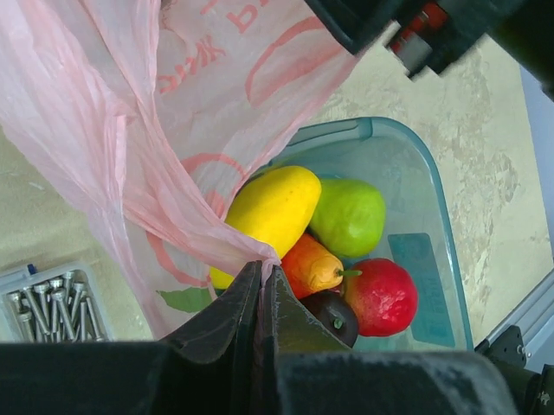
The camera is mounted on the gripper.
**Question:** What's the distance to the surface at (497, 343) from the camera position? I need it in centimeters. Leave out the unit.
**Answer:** 53.1

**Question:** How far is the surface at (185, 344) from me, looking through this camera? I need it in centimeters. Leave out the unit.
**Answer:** 7.2

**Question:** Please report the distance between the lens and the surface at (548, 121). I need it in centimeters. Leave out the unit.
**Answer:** 59.1

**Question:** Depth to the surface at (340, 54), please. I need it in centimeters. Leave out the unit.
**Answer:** 18.6

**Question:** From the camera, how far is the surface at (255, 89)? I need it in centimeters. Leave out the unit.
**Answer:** 19.1

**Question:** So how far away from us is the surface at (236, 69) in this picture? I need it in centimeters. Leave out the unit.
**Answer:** 19.5

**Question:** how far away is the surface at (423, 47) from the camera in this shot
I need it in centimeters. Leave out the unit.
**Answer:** 11.0

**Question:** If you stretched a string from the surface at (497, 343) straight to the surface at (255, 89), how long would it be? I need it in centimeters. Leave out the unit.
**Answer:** 54.2

